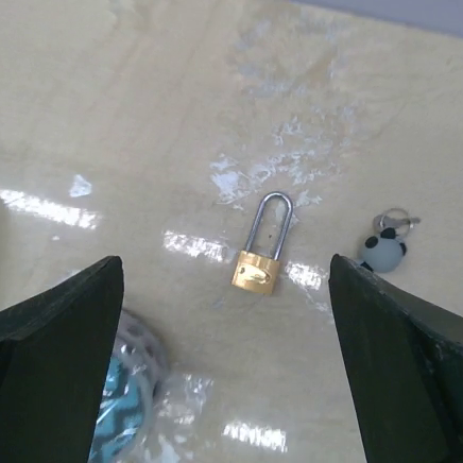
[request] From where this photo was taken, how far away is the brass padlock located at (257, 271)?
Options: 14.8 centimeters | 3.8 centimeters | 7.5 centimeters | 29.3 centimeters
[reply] 29.3 centimeters
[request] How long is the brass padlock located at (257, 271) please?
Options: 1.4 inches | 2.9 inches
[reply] 2.9 inches
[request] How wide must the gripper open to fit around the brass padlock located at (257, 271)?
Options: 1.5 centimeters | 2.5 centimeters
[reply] 2.5 centimeters
